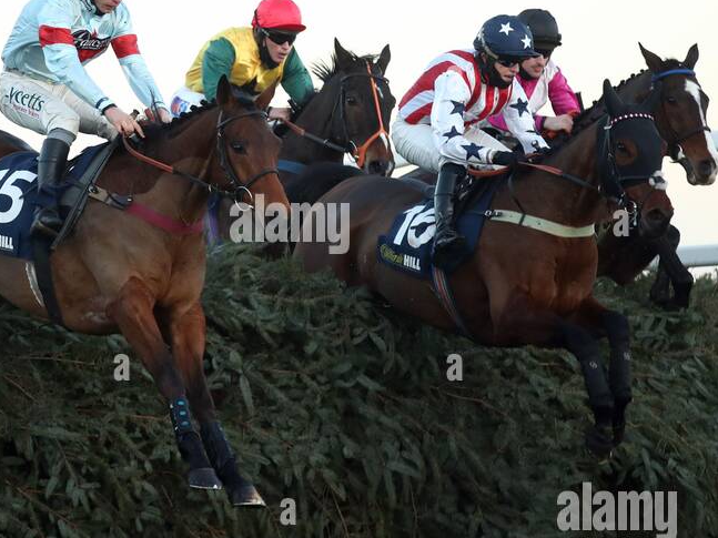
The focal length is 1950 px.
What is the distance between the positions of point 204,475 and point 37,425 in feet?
4.32

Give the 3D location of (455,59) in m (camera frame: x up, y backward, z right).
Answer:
(1.22, -11.37, 0.56)

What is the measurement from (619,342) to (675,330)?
2.42 meters

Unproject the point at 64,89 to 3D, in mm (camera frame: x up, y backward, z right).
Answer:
(965, -10439, -1577)

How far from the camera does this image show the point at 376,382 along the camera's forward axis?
36.5ft

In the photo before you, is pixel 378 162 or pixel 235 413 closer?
pixel 235 413

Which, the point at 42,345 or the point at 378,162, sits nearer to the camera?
the point at 42,345

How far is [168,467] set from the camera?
10170 mm

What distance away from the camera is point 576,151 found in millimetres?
10857

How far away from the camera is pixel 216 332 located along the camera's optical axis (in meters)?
10.8

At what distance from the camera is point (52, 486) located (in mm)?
9698

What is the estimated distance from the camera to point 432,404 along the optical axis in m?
11.4

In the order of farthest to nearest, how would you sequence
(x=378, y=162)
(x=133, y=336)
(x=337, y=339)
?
(x=378, y=162) > (x=337, y=339) > (x=133, y=336)

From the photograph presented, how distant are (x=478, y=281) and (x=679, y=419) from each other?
173 cm

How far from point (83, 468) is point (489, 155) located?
294cm

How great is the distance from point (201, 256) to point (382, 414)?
5.52ft

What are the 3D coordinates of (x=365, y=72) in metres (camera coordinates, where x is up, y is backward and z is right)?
(1.37, -13.66, 0.05)

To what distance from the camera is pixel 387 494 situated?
1077 centimetres

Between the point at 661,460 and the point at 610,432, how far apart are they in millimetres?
1492

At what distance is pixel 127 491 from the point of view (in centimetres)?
986

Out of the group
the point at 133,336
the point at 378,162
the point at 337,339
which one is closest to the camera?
the point at 133,336

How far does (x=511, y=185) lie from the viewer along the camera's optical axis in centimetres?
1112
